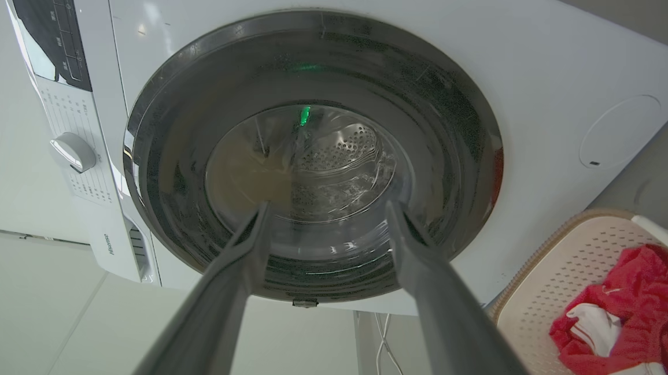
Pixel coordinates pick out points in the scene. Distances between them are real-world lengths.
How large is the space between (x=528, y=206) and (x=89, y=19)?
651 mm

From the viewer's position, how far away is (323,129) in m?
0.398

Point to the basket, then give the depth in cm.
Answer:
[565,270], 43.7 cm

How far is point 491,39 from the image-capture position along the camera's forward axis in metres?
0.316

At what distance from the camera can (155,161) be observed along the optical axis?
339 millimetres

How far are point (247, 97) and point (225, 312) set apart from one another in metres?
0.265

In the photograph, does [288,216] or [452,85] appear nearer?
[452,85]

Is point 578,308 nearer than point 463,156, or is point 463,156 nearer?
point 463,156

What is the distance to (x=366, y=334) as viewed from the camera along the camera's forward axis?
1.403 meters

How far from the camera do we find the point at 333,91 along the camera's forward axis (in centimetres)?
30.0

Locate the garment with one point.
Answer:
(646,299)

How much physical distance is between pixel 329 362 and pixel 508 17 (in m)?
1.504

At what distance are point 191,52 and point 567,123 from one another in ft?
1.547

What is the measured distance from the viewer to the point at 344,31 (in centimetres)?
26.0

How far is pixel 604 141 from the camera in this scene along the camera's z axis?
0.414m

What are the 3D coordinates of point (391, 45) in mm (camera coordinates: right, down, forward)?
(54, -134, 270)

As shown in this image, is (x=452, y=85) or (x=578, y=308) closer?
(x=452, y=85)

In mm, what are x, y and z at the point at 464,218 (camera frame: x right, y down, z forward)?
(191, 45, 423)

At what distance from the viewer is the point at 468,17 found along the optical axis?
30.0cm
